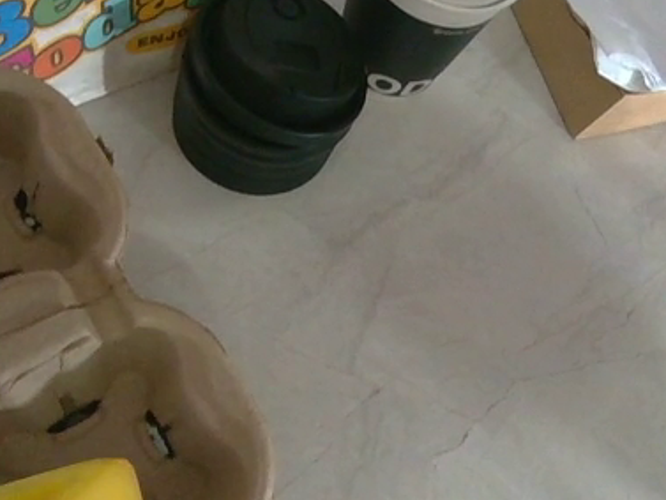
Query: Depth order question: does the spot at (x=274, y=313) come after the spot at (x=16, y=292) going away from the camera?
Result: Yes
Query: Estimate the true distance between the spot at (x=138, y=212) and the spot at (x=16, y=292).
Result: Close to 0.11 m.
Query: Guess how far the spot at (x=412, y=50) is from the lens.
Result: Depth: 0.35 m.
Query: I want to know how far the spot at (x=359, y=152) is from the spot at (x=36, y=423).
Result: About 0.22 m, straight-line.
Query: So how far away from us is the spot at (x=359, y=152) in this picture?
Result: Roughly 0.41 m from the viewpoint.
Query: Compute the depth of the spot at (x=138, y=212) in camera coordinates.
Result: Around 0.36 m.
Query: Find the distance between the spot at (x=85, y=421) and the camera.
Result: The depth is 0.29 m.
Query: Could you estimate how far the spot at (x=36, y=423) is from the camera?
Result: The spot at (x=36, y=423) sits about 0.28 m away.
